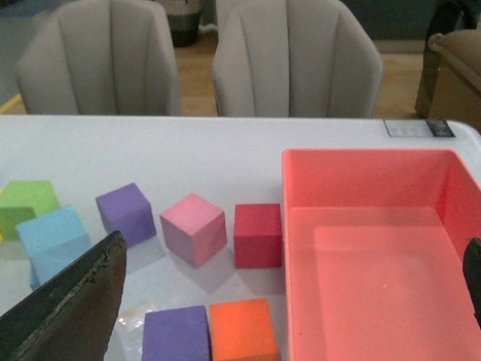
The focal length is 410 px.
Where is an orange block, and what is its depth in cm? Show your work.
Position in the image: (244, 343)
Edges: (213, 349), (275, 342)
Apparent size = sqrt((275 - 213)**2 + (349 - 342)**2) = 62 px
Real size ~ 5.8 cm
Distance from the camera = focal length * real size / apparent size = 410 * 5.8 / 62 = 38.4 cm
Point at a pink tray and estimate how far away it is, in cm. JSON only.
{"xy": [382, 220], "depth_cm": 60.0}
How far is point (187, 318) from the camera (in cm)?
39.9
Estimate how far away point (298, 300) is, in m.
0.484
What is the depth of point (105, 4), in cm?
110.3
